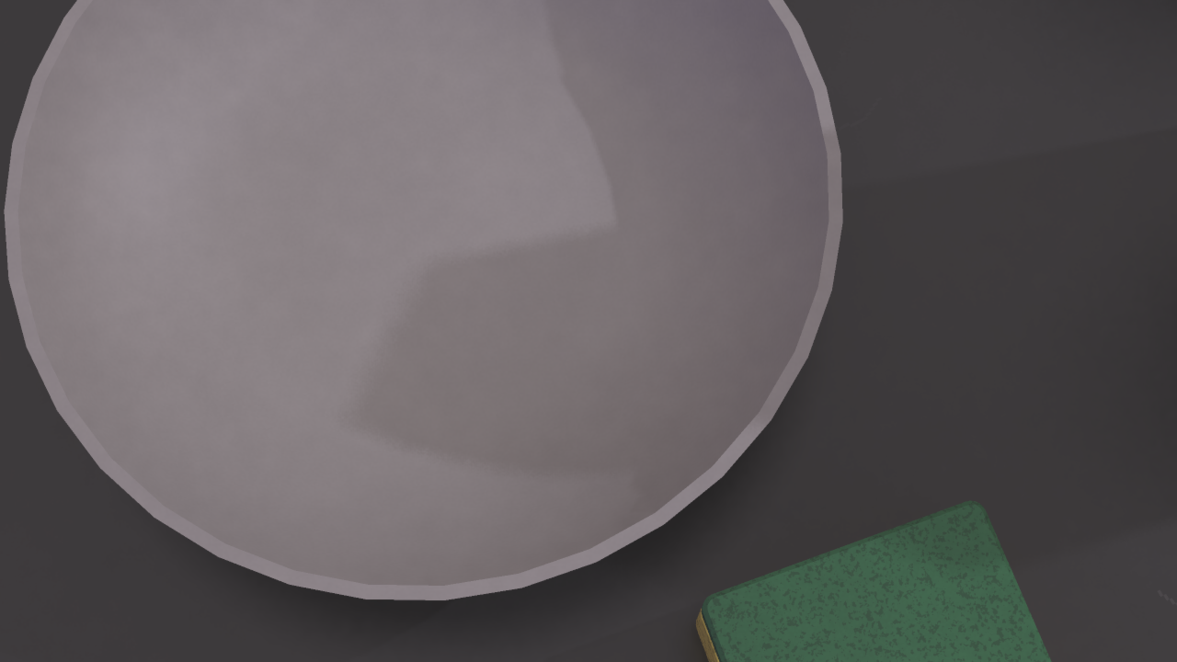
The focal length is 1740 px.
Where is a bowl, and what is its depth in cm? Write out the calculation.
Pixel: (421, 269)
Opposite edges: (14, 300), (828, 300)
Apparent size = 828 - 14 = 814 px
Real size ≈ 17.4 cm
Depth = focal length · real size / apparent size = 1740 · 17.4 / 814 = 37.2 cm
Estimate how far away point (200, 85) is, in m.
0.414
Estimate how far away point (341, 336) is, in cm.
40.6
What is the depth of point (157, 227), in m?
0.405
